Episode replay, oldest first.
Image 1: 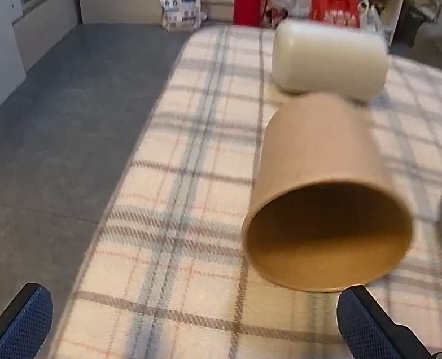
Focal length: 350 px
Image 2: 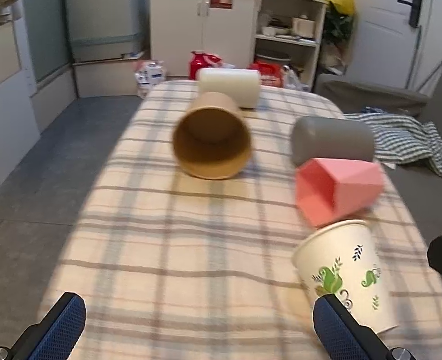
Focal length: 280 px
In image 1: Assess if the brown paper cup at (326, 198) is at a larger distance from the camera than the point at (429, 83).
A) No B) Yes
A) No
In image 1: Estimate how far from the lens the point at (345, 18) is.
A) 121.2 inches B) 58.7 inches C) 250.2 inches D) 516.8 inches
B) 58.7 inches
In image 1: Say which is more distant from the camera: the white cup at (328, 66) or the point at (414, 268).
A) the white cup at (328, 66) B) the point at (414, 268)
A) the white cup at (328, 66)
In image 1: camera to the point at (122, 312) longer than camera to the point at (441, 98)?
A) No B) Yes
A) No
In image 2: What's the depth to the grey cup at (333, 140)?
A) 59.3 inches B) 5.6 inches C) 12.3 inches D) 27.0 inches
C) 12.3 inches
